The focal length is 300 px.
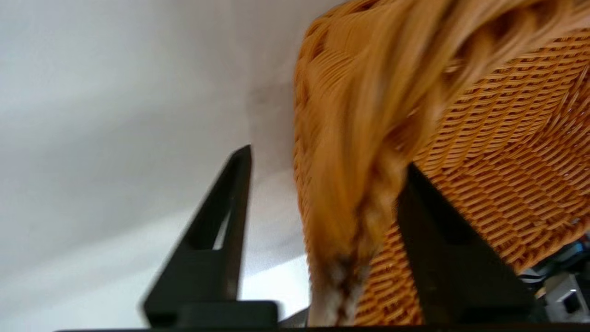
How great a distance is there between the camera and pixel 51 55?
10.3 centimetres

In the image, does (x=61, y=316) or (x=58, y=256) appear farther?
(x=61, y=316)

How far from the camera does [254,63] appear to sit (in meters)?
0.14

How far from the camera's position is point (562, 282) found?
485mm

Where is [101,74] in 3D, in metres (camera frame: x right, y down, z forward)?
(-0.076, -0.037, 0.113)

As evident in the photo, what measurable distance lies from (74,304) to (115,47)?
0.17m

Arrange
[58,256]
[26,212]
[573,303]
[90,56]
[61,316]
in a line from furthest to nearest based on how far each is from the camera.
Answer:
[573,303], [61,316], [58,256], [26,212], [90,56]

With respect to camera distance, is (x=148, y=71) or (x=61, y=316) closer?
(x=148, y=71)

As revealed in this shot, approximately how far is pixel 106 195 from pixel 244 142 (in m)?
0.07

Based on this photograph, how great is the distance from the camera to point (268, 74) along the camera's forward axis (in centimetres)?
14.6

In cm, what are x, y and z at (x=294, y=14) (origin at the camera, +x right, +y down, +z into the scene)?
(-0.2, -7.0, 13.3)

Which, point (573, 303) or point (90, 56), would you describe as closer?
point (90, 56)

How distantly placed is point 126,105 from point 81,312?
0.502 ft

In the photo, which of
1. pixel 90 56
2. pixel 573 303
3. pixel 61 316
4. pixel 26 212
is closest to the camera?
pixel 90 56

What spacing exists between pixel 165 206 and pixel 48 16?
100 millimetres

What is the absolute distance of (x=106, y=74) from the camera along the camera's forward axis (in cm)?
11.4

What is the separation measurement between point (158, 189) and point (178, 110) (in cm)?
4.8

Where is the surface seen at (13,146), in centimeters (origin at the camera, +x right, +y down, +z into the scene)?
(-11.1, -0.9, 11.5)

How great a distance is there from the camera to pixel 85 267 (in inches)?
6.64

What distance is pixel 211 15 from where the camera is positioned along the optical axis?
0.388ft

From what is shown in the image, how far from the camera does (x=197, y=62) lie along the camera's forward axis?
4.99 inches

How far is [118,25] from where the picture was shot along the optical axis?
10.7 cm

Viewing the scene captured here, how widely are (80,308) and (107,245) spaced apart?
60 millimetres
